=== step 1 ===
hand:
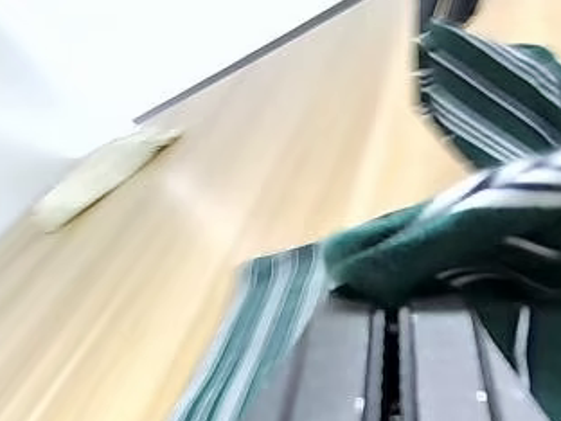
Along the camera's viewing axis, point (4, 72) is 96.6 cm out.
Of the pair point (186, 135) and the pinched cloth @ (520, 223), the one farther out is point (186, 135).
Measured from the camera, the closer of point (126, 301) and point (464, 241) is point (464, 241).
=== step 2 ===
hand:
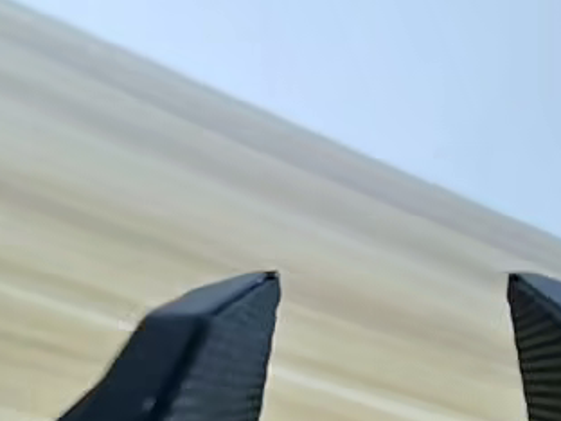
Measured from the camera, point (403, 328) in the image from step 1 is 7.1 cm away.
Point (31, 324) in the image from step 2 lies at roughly 22.4 cm from the camera.
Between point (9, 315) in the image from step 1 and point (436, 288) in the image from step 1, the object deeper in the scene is point (9, 315) in the image from step 1.
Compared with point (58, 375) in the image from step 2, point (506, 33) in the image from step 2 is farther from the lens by 32.5 cm.
